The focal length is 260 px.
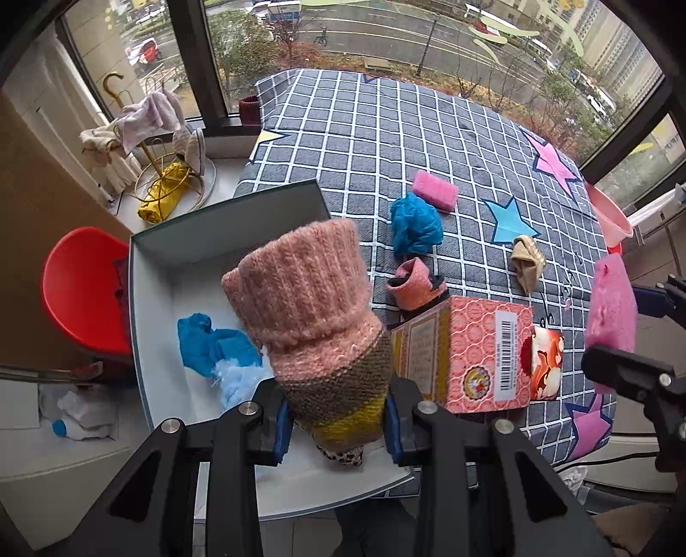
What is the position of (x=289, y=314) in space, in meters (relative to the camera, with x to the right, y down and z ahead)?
(-0.015, 0.007, 0.082)

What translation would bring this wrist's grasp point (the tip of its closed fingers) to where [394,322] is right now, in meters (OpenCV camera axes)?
(0.068, 0.000, 0.174)

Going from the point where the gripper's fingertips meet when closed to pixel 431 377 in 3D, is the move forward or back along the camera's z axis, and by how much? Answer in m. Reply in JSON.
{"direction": "forward", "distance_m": 0.043}

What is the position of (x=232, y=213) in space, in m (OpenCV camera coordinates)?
(-0.105, -0.079, 0.243)

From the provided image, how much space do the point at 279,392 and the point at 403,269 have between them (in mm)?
251

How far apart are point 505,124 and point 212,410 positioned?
2.560ft

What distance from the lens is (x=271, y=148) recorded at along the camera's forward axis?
14.28 inches

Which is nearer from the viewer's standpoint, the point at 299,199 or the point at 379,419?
the point at 379,419

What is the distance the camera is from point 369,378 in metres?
0.083

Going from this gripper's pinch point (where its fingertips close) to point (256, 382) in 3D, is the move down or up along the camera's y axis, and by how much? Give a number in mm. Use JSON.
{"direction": "down", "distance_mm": 46}

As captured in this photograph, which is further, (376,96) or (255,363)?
(376,96)

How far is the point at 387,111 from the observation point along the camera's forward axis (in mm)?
413

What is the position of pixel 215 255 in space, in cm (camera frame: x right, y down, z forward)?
(-15.1, -4.7, 30.5)

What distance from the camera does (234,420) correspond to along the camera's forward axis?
0.233ft

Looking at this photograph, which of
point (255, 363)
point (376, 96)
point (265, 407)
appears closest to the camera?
point (265, 407)

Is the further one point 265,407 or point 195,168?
point 195,168

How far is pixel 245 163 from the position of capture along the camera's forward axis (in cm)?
101.9

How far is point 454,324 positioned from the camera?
0.512ft

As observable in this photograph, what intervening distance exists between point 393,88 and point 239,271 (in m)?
0.571

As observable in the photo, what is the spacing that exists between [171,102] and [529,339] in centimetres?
103.3

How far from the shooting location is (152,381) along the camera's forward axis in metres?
0.189

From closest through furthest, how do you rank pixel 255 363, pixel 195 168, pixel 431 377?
pixel 431 377, pixel 255 363, pixel 195 168

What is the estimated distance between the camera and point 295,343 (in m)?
0.083

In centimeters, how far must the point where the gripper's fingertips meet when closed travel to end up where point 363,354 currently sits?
5.0

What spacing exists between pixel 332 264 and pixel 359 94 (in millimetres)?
517

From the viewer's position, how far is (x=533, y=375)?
23.1 centimetres

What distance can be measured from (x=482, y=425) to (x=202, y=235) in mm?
290
